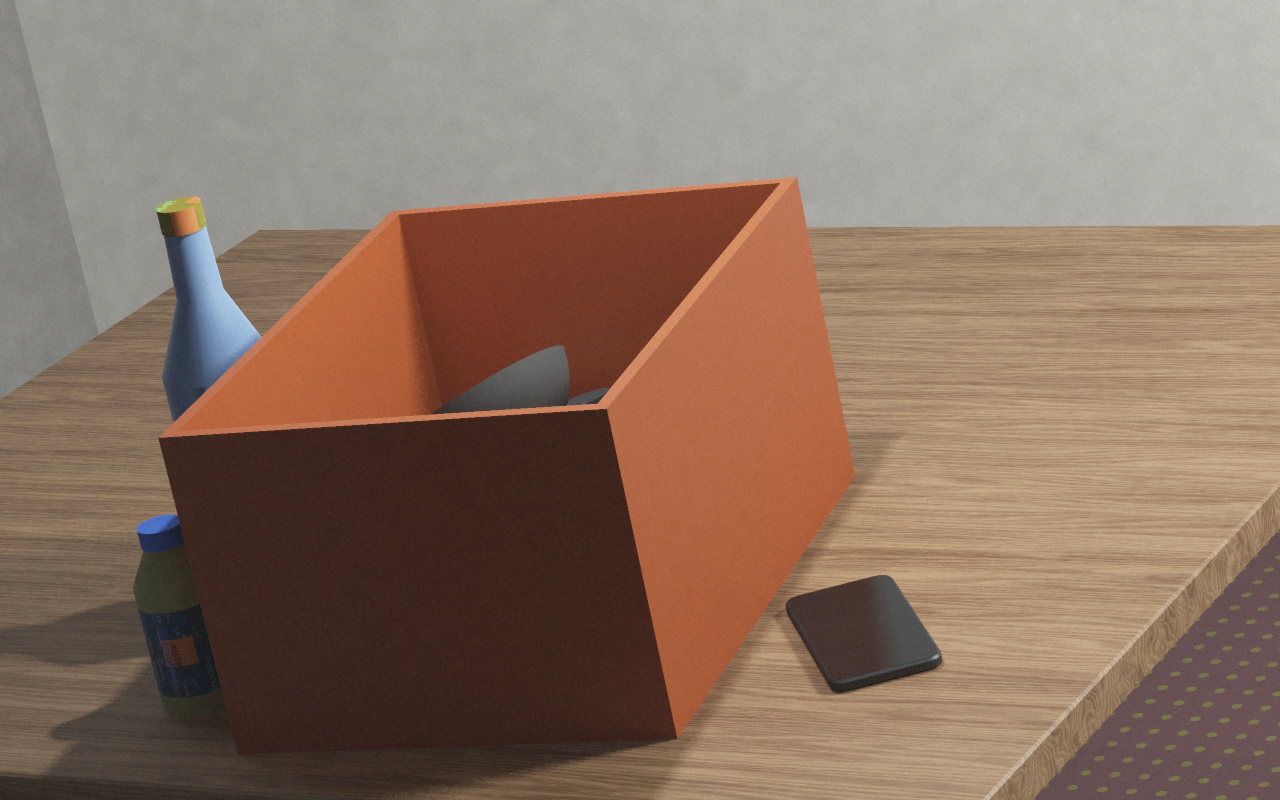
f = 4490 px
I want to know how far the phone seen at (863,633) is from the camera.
Roughly 9.3 ft.
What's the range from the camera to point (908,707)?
Maybe 9.0 ft.
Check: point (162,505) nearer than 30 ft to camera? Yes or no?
yes
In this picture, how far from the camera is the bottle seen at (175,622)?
I'd say 9.5 ft.
